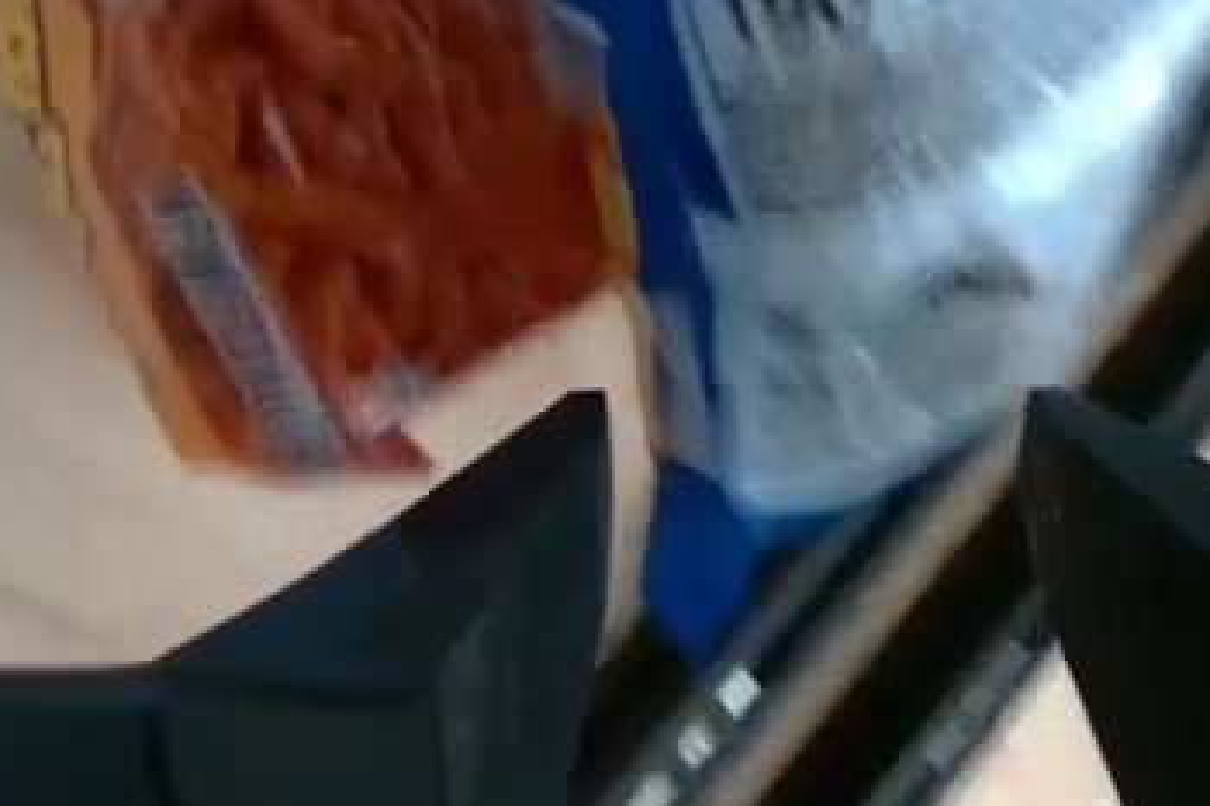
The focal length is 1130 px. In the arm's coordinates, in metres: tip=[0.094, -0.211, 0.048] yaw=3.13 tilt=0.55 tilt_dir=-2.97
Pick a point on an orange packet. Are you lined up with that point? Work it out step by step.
Orange packet: pixel (219, 60)
Going straight down, the gripper lands at: (835, 430)
Gap right in the image ≈ -0.049 m
Gap up in the image ≈ 0.036 m
Image right, in the arm's axes = (cos(yaw), sin(yaw)) = (cos(3.13), sin(3.13)) = (-1.000, 0.012)
Image up, in the arm's axes = (-sin(yaw), cos(yaw)) = (-0.012, -1.000)
Move = gap right · image right + gap up · image up = -0.049 · (-1.000, 0.012) + 0.036 · (-0.012, -1.000) = (0.049, -0.037) m
New position = tip + move = (0.094, -0.211) + (0.049, -0.037) = (0.143, -0.248) m
Length of the move = √(0.049² + (-0.037)²) = 0.061 m
Lined up (within 0.02 m)? 0.061 ≥ 0.02, so no
